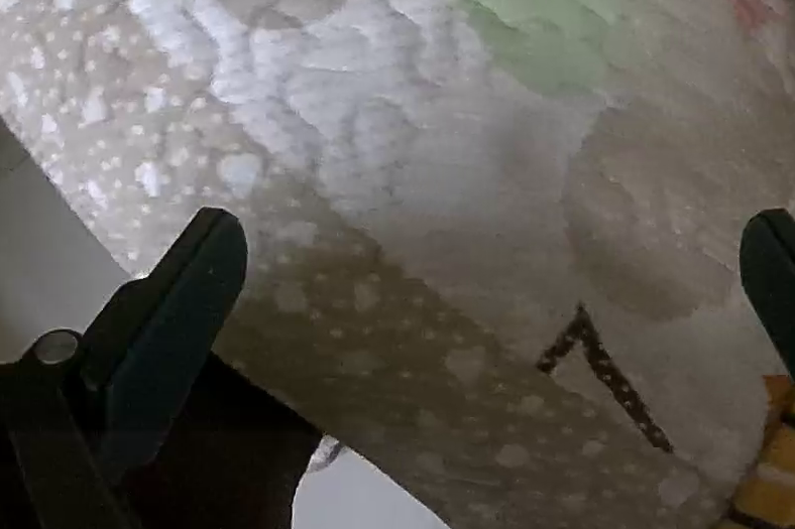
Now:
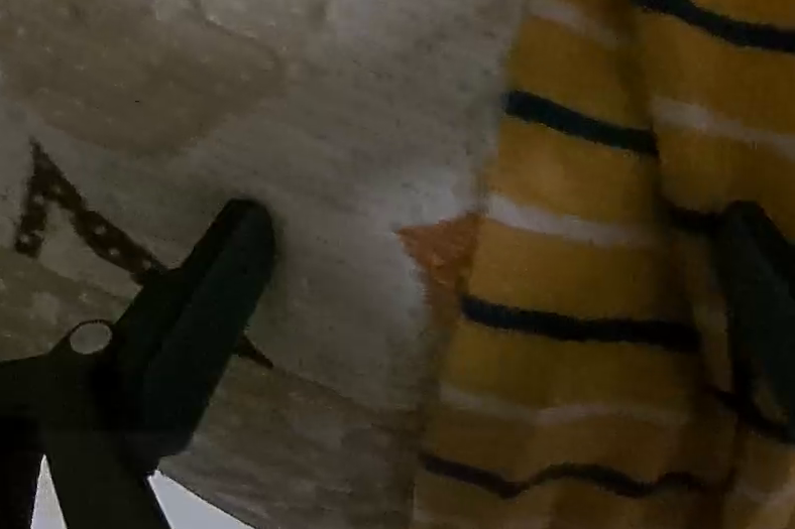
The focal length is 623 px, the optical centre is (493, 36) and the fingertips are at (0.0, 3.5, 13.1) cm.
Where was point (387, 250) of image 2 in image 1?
[757, 387]
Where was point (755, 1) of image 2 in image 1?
out of view
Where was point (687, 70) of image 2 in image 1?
out of view
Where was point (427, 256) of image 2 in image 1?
[774, 393]
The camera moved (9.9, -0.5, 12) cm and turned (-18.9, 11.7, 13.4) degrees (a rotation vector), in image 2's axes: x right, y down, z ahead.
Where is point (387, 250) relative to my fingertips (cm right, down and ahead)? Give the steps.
Match in image 1: (757, 387)
Lens distortion: too large to triangulate
Depth ≈ 12.3 cm
Right of the camera ≈ -2.2 cm
Down from the camera ≈ 4.5 cm
Offset = (right, down, depth) − fingertips = (-2.2, 4.5, 12.3) − (0.0, 3.5, 13.1) = (-2.2, 1.0, -0.8) cm
Is that point where the fingertips would close? maybe
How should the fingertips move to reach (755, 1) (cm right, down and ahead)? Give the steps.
Match in image 1: out of view, so can't triangulate
Depth ≈ 13.7 cm
Right of the camera ≈ 6.1 cm
Down from the camera ≈ -0.8 cm
Offset = (right, down, depth) − fingertips = (6.1, -0.8, 13.7) − (0.0, 3.5, 13.1) = (6.1, -4.3, 0.6) cm
Is that point where the fingertips would close? no
